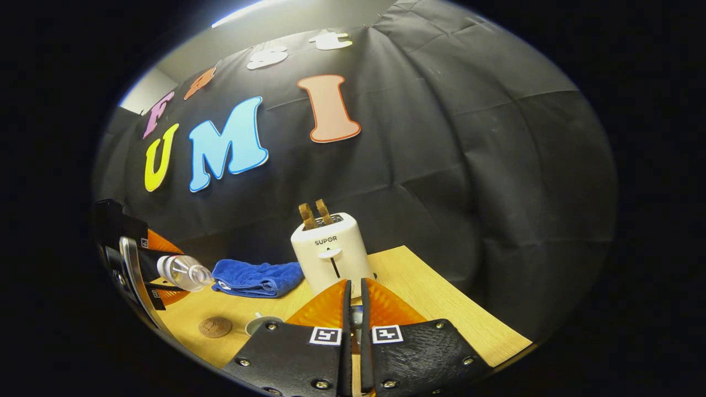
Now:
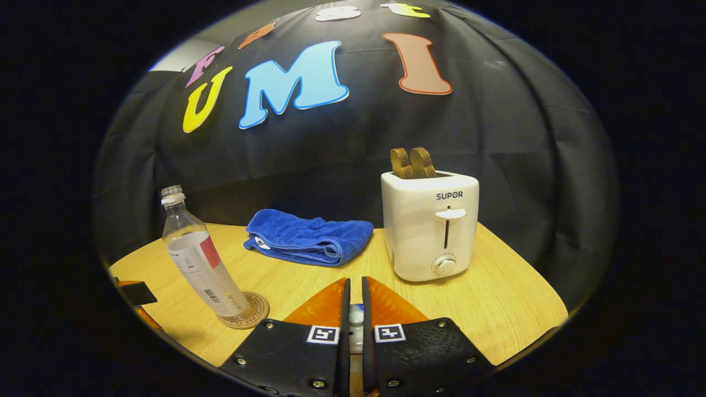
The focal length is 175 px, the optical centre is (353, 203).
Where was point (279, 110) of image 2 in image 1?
[218, 175]
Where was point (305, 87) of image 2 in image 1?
[235, 152]
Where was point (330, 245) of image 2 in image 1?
[268, 282]
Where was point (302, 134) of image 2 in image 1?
[238, 194]
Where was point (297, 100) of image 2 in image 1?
[230, 164]
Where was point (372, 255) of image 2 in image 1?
[305, 286]
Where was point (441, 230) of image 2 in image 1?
[330, 266]
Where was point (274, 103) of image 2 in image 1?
[214, 168]
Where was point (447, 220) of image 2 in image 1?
[330, 258]
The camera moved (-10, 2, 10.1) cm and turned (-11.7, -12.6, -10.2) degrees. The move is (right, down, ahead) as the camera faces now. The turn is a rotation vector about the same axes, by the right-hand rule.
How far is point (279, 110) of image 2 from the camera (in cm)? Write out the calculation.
Match in image 1: (218, 175)
Lens distortion: too large to triangulate
Depth ≈ 39.5 cm
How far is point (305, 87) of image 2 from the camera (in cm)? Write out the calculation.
Match in image 1: (235, 152)
Lens distortion: too large to triangulate
Depth ≈ 36.8 cm
